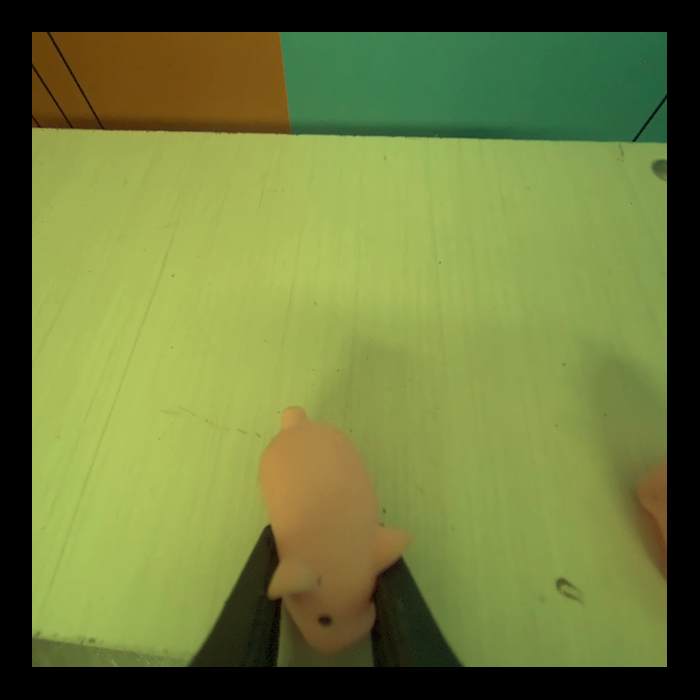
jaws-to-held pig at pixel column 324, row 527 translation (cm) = 0.1 to the right, then 1.8 up, then 0.9 back
